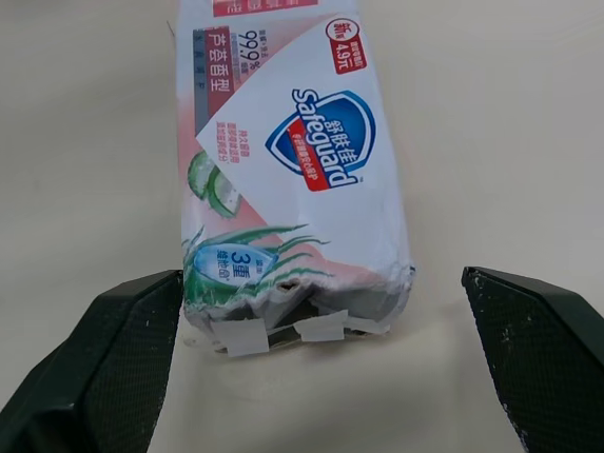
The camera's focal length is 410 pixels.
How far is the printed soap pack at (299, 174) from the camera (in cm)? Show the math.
Real size ≈ 5.2 cm
Edge pixels: (181, 179), (396, 170)
Size in the image = √((396 − 181)² + (179 − 170)²) = 215 px
Depth = focal length × real size / size in the image = 410 × 5.2 / 215 = 9.9 cm
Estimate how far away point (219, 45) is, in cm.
12.1
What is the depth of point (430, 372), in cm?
10.9
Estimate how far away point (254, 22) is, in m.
0.125
